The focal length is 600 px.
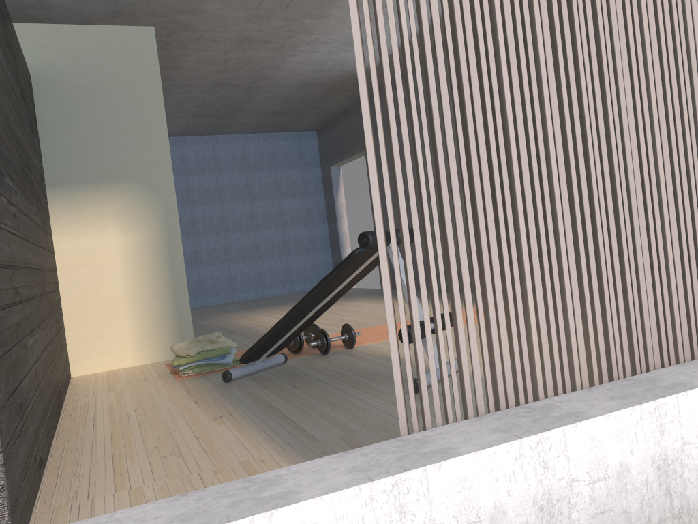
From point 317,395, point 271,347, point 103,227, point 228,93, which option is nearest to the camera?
point 317,395

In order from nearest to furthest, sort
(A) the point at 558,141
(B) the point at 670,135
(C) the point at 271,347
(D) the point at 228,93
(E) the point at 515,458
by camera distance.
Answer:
(E) the point at 515,458
(A) the point at 558,141
(B) the point at 670,135
(C) the point at 271,347
(D) the point at 228,93

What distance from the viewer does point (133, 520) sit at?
105cm

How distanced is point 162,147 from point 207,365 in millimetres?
1760

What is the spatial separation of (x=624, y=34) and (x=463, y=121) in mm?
556

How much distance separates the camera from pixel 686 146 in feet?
5.64

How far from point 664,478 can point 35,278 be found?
264cm

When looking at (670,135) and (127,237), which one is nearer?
(670,135)

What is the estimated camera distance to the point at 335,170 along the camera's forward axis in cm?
1028

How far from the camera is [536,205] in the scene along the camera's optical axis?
1.51m

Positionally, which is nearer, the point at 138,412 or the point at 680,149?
the point at 680,149

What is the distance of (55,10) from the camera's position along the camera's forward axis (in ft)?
15.3

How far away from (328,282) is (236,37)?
3607 mm

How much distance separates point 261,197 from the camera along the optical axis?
10242 millimetres

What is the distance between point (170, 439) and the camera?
96.7 inches

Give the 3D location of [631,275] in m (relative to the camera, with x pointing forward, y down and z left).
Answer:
(1.63, 0.04, -0.76)

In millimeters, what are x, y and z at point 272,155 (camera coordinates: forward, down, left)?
(10331, -1811, 1311)

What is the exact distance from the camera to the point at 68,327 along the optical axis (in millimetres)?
4306

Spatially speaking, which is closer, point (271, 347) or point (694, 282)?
point (694, 282)

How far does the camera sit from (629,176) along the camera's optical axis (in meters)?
1.63

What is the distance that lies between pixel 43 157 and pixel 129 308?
123 centimetres

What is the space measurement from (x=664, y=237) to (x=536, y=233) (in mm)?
423

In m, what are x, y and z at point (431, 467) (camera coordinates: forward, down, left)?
(1.14, 0.39, -0.16)
